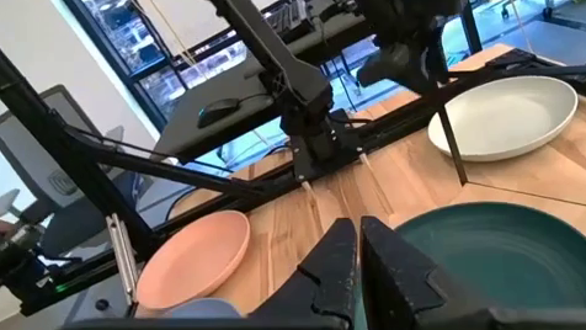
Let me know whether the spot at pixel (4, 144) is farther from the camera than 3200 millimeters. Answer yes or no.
No
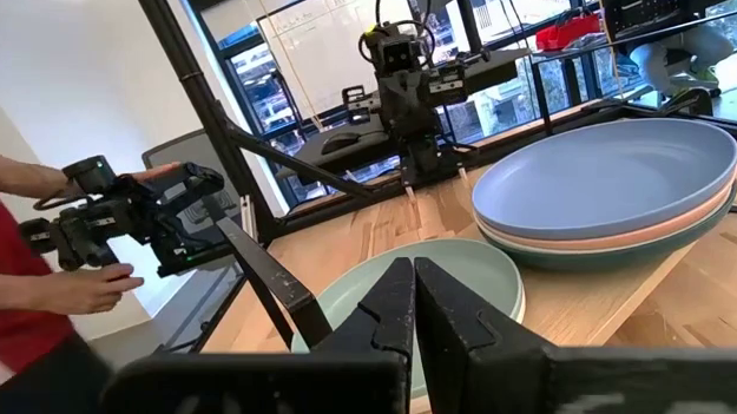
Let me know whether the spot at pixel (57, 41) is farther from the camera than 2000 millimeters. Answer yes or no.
Yes
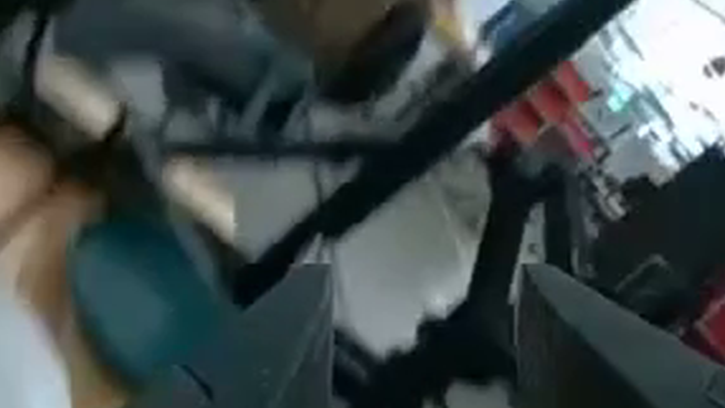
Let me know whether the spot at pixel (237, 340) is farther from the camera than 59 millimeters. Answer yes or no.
Yes
